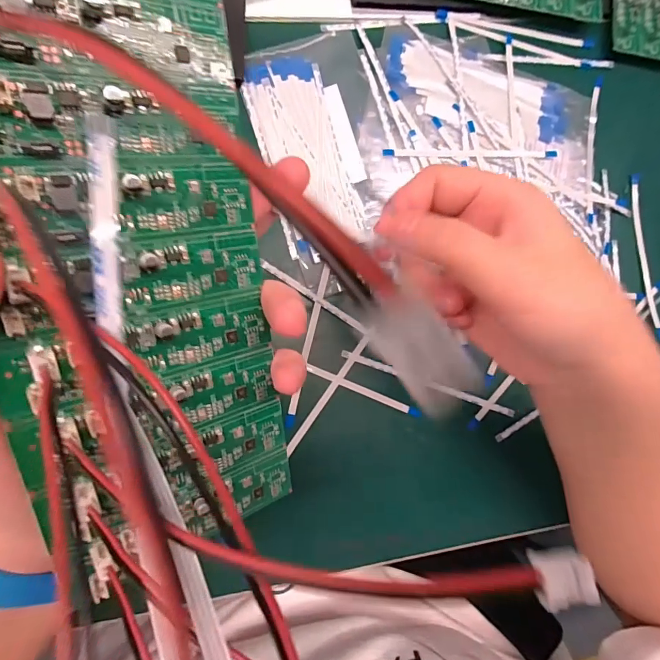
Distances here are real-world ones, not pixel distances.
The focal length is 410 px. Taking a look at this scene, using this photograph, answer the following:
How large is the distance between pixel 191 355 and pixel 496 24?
12.59 inches

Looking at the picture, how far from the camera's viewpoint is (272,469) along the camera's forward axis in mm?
167

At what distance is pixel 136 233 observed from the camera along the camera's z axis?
0.400 ft

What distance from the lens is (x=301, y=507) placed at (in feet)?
0.809

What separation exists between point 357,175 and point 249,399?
171mm

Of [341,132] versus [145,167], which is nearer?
[145,167]

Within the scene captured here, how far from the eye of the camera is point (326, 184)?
10.19 inches

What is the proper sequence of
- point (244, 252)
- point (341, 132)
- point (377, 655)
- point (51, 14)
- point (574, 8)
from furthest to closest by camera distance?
point (574, 8) > point (341, 132) > point (377, 655) > point (244, 252) > point (51, 14)

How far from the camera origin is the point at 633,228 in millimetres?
295

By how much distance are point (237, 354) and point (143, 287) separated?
0.130 ft

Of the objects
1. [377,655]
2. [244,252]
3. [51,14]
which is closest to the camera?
[51,14]

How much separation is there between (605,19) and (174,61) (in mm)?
337

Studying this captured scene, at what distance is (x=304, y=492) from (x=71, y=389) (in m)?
0.164

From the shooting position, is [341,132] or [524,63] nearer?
[341,132]

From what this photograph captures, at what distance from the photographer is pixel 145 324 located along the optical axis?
12.7cm

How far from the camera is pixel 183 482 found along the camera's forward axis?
14.4cm

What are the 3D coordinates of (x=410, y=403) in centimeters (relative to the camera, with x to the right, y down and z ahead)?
(5.1, 4.6, 25.6)

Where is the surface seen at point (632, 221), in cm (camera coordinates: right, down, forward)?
(21.8, -7.8, 29.5)

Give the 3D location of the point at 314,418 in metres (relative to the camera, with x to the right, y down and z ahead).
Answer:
(-0.009, 0.054, 0.248)

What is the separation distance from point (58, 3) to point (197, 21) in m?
0.036

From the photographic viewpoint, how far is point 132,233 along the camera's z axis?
12.2 centimetres

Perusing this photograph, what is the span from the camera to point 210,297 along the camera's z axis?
139 mm
